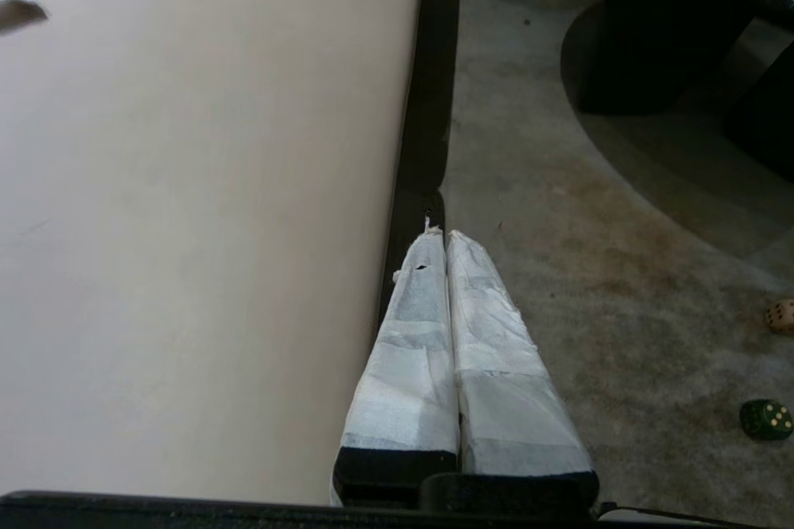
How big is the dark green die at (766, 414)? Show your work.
True size ≈ 6.1 cm
Endpoints: (766, 399), (766, 439)
Size in the image = 439 − 399 = 40 px
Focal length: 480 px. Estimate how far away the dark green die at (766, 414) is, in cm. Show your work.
Distance = focal length × true size / size in the image = 480 × 6.1 / 40 = 73.2 cm
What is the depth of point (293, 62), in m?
0.434
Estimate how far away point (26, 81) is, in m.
0.378
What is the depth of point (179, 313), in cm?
29.7
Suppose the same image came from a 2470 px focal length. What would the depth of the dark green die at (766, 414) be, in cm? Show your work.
Distance = focal length × true size / size in the image = 2470 × 6.1 / 40 = 376.7 cm
